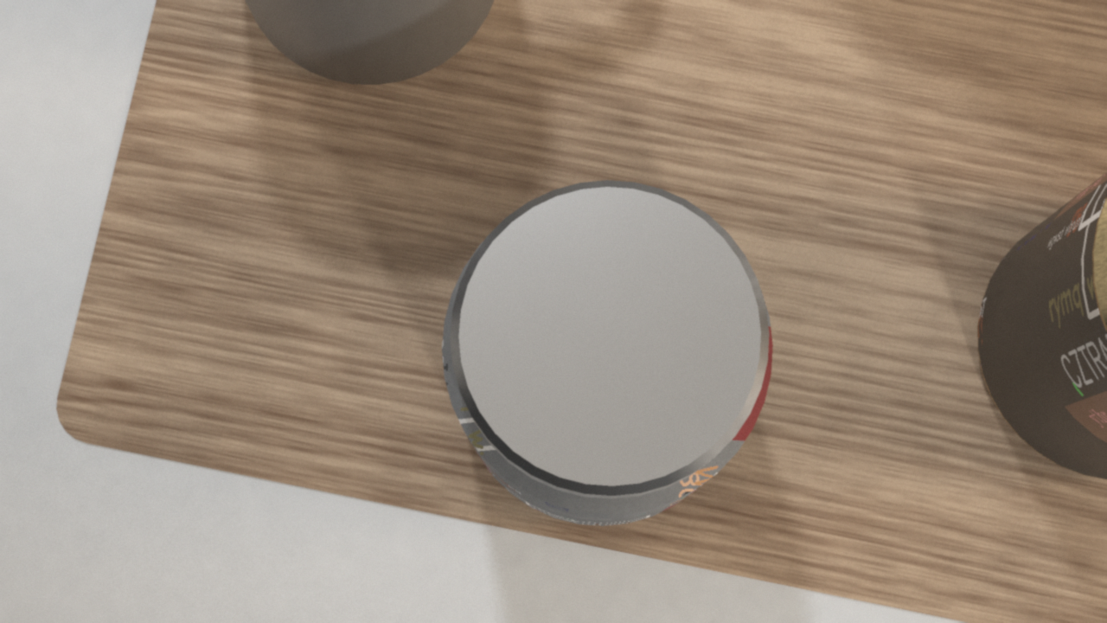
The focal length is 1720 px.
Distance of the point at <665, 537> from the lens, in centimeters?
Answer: 45.6 cm from the camera.
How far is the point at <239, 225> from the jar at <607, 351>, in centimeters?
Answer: About 14.4 cm apart.
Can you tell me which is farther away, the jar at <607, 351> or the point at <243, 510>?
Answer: That's the point at <243, 510>.
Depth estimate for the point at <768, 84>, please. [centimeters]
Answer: About 47.6 cm.
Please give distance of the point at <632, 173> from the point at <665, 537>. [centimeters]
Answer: Looks like 9.9 cm.
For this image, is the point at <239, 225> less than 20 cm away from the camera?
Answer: No
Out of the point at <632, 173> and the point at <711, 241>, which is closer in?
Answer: It's the point at <711, 241>.
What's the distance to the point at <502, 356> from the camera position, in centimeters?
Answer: Close to 36.9 cm.
